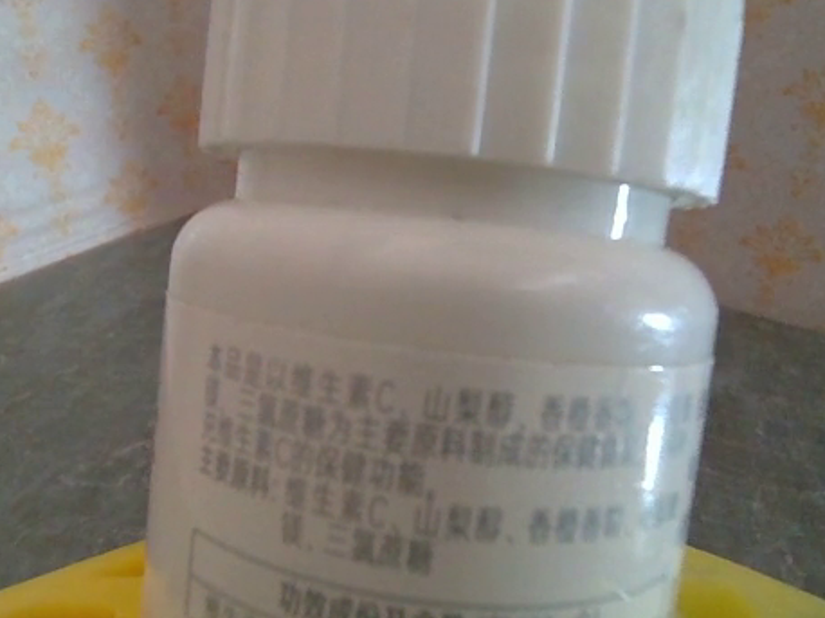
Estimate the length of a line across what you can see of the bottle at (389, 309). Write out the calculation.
Actual size ~ 4.4 cm
Edge pixels: (170, 290), (712, 337)
Size in the image = sqrt((712 - 170)**2 + (337 - 290)**2) = 544 px
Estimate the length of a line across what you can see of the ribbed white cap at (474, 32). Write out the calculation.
Actual size ~ 4.2 cm
Edge pixels: (213, 4), (735, 60)
Size in the image = sqrt((735 - 213)**2 + (60 - 4)**2) = 525 px
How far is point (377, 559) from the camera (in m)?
0.048
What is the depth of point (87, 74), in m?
0.555
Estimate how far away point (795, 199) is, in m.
0.549
